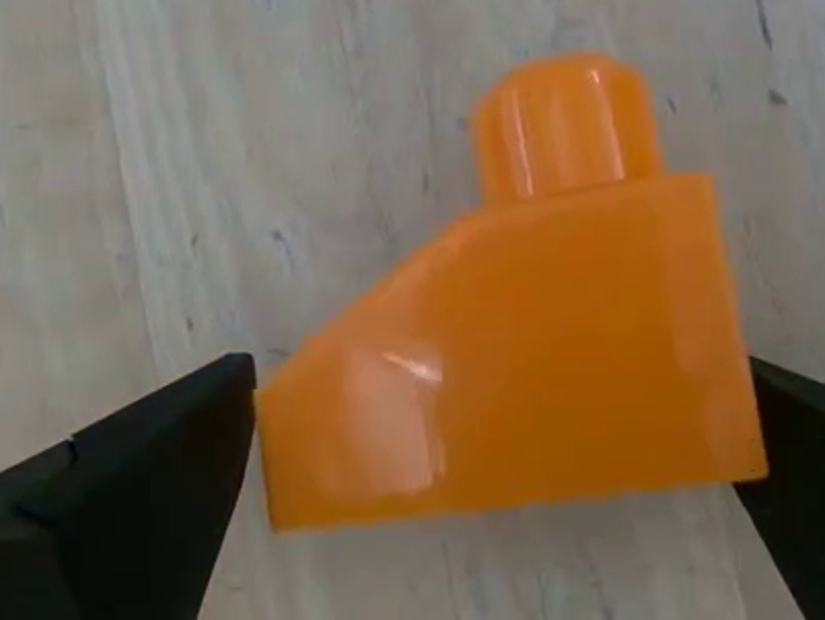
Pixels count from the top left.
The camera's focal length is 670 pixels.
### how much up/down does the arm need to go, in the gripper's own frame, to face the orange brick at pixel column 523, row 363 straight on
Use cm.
Up: 1.4 cm

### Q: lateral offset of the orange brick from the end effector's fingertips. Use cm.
Right: 0.4 cm

